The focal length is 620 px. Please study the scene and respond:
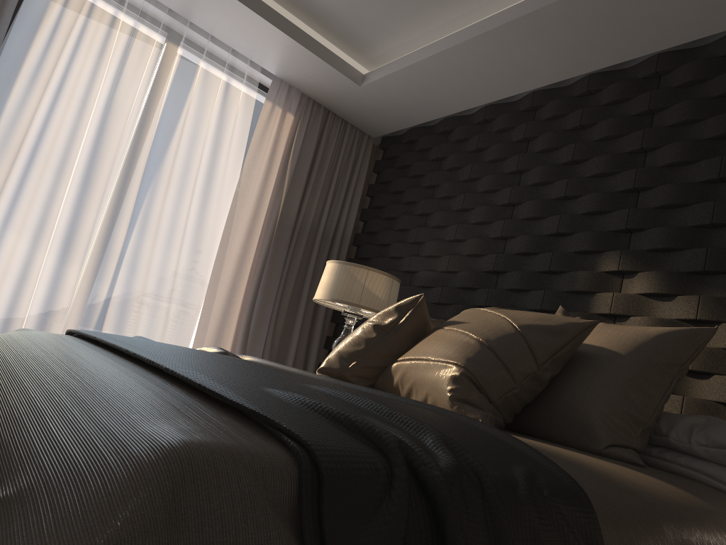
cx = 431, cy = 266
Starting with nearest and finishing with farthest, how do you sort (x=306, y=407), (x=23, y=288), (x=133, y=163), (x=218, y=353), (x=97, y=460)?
(x=97, y=460)
(x=306, y=407)
(x=218, y=353)
(x=23, y=288)
(x=133, y=163)

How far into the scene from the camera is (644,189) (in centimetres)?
285

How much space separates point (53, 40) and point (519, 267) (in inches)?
108

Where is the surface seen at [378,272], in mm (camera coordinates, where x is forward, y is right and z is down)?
(3334, -281, 35)

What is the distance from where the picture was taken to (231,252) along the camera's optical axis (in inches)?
162

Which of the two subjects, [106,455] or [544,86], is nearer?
[106,455]

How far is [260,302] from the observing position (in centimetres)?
425

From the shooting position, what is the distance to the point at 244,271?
13.5 feet

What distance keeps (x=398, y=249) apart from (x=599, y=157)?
1.59m

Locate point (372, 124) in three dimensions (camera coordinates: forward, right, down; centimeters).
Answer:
(471, -44, -107)

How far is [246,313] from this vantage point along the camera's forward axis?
161 inches

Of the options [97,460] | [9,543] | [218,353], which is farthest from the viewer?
[218,353]

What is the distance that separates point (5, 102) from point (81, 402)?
3.06m

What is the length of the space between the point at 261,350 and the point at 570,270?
2237 mm

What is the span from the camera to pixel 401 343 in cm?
214

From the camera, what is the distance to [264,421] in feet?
2.72

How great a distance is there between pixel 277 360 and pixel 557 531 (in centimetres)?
366

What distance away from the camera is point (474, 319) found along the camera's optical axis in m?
2.01

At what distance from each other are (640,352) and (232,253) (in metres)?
2.98

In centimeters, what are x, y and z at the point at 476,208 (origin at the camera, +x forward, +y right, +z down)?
(371, 27, -34)

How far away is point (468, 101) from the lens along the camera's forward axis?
3.97 meters

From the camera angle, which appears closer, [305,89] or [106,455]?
[106,455]
